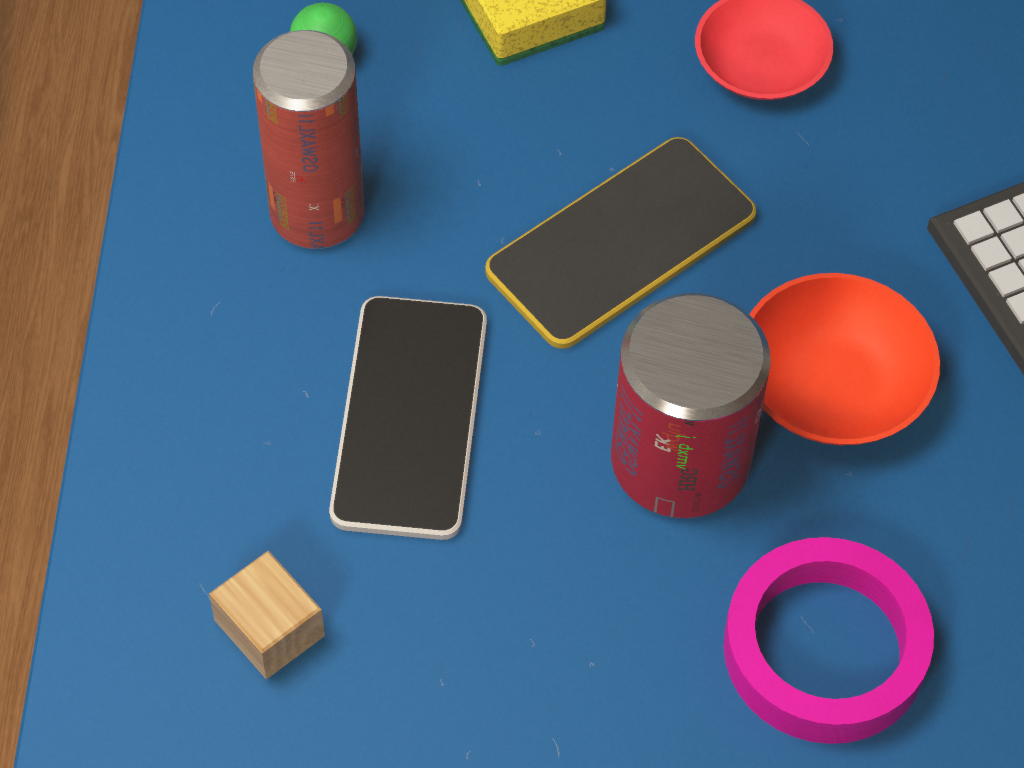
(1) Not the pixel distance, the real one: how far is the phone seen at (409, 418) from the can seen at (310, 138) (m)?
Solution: 0.16 m.
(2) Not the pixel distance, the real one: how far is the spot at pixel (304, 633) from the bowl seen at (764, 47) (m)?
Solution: 0.46 m.
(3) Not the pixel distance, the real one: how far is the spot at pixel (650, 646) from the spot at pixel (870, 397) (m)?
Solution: 0.19 m.
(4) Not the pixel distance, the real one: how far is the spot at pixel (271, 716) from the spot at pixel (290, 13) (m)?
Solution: 0.45 m.
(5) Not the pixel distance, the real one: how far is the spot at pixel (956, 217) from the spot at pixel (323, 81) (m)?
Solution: 0.37 m.
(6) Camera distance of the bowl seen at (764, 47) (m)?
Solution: 1.45 m.
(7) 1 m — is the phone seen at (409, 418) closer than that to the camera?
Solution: No.
